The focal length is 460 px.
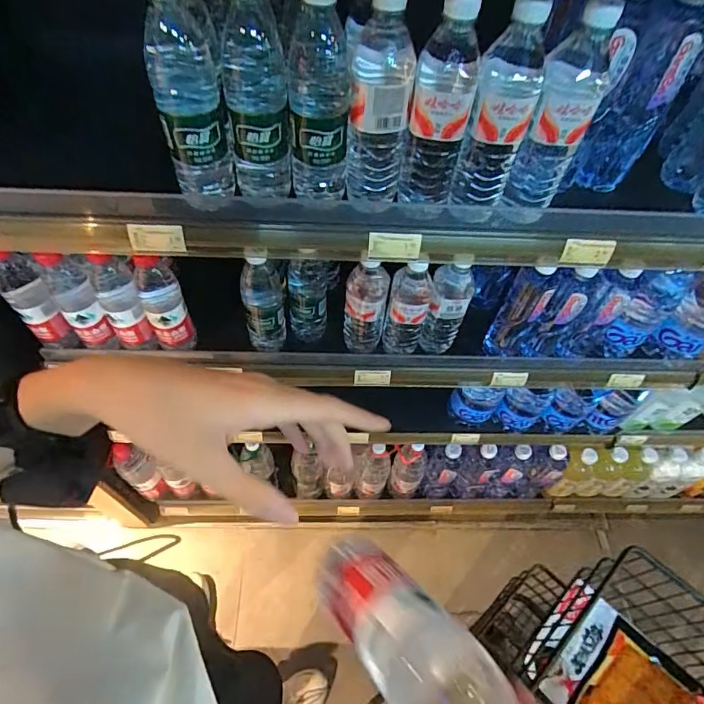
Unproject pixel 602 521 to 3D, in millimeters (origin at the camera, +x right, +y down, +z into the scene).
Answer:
(822, 557, 1506)

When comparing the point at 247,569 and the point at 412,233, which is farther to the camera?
the point at 247,569

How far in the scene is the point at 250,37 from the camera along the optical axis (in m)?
0.472

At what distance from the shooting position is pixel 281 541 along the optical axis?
1.452 meters

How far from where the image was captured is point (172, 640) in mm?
392

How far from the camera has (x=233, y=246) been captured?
57.9cm

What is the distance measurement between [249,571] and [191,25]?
1.403 meters

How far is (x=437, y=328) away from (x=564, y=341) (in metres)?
0.240

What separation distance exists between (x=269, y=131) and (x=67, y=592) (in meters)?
0.462

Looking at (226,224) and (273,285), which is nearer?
(226,224)

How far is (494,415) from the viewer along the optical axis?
3.415 ft

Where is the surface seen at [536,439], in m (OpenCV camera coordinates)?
(0.448, 0.212, 1.116)

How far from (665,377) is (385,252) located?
2.069 feet

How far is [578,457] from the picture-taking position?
1241mm

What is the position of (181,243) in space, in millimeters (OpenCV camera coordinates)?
(-211, -134, 569)

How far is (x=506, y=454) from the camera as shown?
3.952 feet

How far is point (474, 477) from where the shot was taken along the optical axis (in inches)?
49.02

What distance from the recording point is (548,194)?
1.804 feet

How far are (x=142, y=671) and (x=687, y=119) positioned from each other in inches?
35.31

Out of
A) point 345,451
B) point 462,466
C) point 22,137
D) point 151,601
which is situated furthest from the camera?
point 462,466

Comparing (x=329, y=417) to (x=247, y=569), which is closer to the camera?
(x=329, y=417)

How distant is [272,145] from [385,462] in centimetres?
94.4

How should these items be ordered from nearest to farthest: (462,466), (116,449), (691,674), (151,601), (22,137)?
1. (151,601)
2. (22,137)
3. (691,674)
4. (116,449)
5. (462,466)
